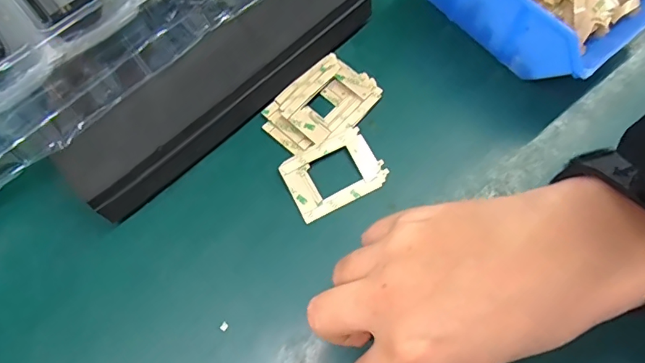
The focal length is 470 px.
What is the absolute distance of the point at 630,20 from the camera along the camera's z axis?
11.76 inches

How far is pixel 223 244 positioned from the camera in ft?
0.93

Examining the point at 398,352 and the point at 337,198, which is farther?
the point at 337,198

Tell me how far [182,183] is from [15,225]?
0.360 feet

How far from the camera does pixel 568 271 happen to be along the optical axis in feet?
0.57

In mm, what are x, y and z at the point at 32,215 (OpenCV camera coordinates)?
(-183, 22, 300)

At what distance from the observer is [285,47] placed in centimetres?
29.7

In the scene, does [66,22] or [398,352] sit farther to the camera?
[66,22]

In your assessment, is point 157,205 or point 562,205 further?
point 157,205

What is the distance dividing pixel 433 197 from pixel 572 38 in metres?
0.11

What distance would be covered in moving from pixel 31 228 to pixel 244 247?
13.6 centimetres

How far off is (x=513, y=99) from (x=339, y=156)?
126 millimetres

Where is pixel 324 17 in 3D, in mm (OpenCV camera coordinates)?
(1, -106, 306)

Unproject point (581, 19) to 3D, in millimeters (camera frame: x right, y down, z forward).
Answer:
(158, -99, 291)

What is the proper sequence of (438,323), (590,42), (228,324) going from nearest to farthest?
(438,323) < (228,324) < (590,42)

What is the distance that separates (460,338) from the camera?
0.18 m

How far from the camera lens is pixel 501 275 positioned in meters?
0.18

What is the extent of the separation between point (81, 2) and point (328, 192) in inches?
7.21

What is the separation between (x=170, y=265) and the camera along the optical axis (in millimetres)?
277

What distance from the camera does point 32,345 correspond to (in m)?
0.26

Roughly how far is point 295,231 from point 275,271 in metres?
0.03

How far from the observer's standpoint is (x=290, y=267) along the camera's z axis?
10.90 inches

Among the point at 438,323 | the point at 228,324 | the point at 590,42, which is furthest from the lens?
the point at 590,42
